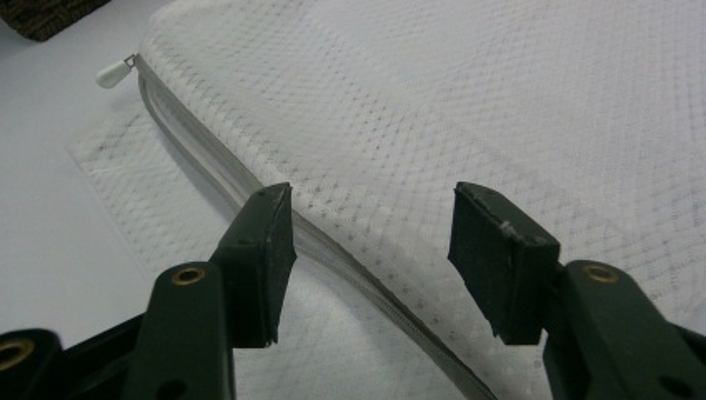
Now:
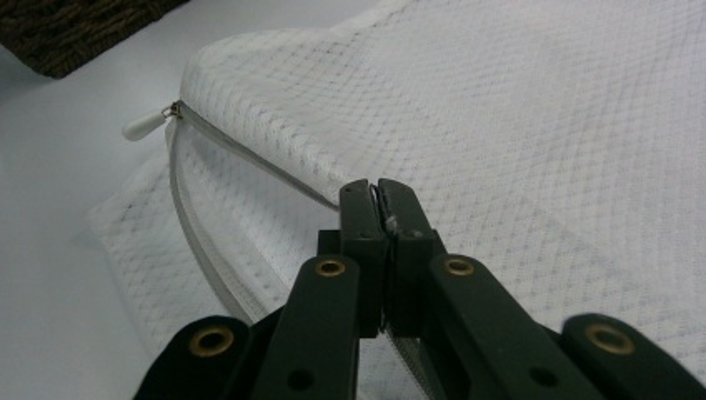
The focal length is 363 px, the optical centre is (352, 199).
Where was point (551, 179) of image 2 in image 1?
[456, 95]
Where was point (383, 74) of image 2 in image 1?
[324, 22]
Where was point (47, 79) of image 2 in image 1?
[31, 42]
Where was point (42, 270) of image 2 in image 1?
[32, 192]
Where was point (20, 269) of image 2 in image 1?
[14, 192]
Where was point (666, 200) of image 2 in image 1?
[546, 105]
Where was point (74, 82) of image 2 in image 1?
[56, 44]
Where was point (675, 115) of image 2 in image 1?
[561, 42]
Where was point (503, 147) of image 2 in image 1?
[420, 73]
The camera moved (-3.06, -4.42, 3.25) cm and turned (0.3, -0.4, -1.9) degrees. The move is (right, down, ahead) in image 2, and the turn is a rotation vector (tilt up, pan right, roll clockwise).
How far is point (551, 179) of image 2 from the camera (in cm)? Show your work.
Match in image 1: (456, 95)
Lens distortion: small
Without the rotation = (456, 95) rotated by (-0.3, 0.4, 1.9) degrees = (462, 100)
Shift in x = 462 - 551 = -89 px
Pixels from centre = 462 - 352 = 110 px
Depth = (focal length * move right - pixels from centre * move ahead) / shift = (363 * (-3.06) - 110 * 3.25) / (-89) = (-1110.78 - 357.5) / (-89) = -1468.28 / (-89) = 16.5 cm
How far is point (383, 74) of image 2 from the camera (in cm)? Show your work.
Match in image 1: (324, 22)
Lens distortion: small
Without the rotation = (324, 22) rotated by (-0.3, 0.4, 1.9) degrees = (332, 24)
Shift in x = 332 - 383 = -51 px
Pixels from centre = 332 - 352 = -20 px
Depth = (focal length * move right - pixels from centre * move ahead) / shift = (363 * (-3.06) - (-20) * 3.25) / (-51) = (-1110.78 - (-65)) / (-51) = -1045.78 / (-51) = 20.5 cm
